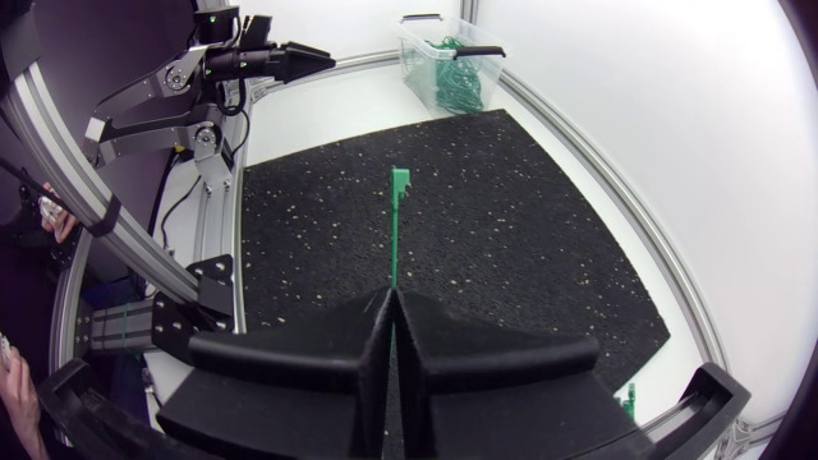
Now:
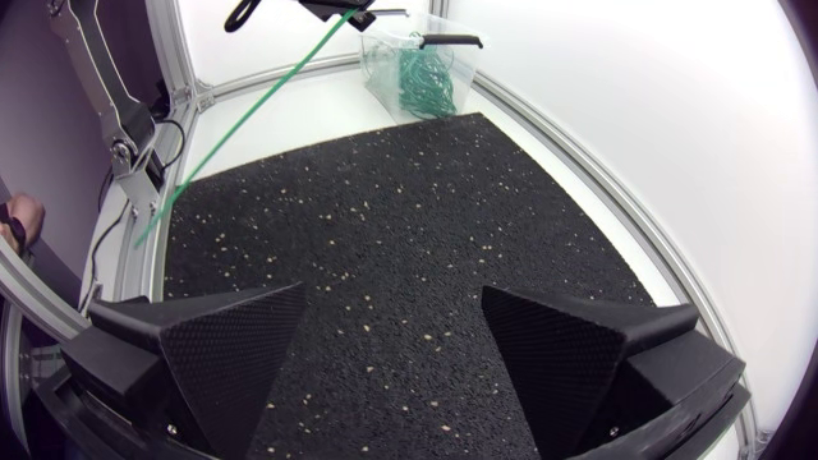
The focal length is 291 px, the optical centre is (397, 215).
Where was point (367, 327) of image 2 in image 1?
[410, 273]
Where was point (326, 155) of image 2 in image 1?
[375, 143]
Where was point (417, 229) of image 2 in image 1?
[448, 204]
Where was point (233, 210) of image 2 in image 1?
[300, 186]
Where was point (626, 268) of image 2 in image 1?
[616, 246]
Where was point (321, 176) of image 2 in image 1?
[373, 161]
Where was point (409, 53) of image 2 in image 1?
[444, 61]
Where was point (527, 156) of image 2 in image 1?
[540, 149]
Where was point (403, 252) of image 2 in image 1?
[437, 221]
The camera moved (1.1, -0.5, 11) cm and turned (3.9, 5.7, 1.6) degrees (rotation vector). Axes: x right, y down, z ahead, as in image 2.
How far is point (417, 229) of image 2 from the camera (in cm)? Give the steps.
Same point in image 1: (448, 204)
Lens distortion: small
Corrected for the turn = (448, 204) rotated by (-3.9, -5.7, -1.6) degrees = (419, 223)
Parallax in y = 223 - 229 = -6 px, too small to triangulate
Depth ≈ 34.8 cm
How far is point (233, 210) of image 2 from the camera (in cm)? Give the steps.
Same point in image 1: (300, 186)
Lens distortion: too large to triangulate
Depth ≈ 35.8 cm
